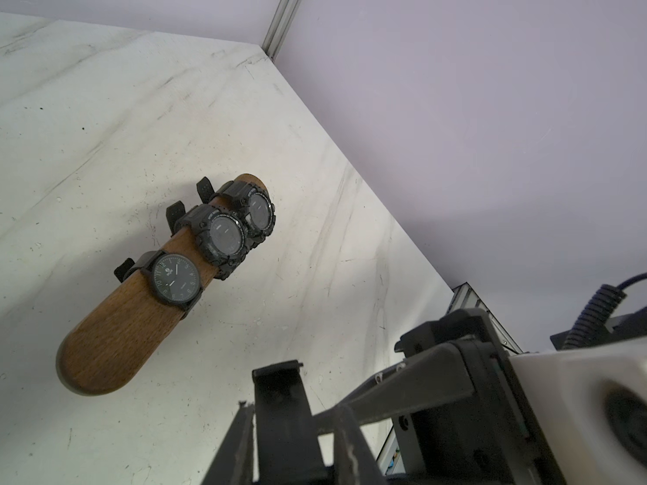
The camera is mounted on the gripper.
Prompt: What advance is still needed to bring the fingertips level with the brown wooden stand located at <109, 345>? Measure in centimeters.
Response: 9.0

Prompt: Is the black watch located at <173, 276> beyond where the jaws end up after a 20 cm advance along their pointing direction? Return a boolean.
Response: false

Prompt: Sideways distance, fingertips to the brown wooden stand? Measure in centimeters.
Response: 12.6 left

Prompt: How far sideways must you move the gripper to be aligned with the black watch located at <173, 276>? Measure in centimeters.
Response: 9.8 left

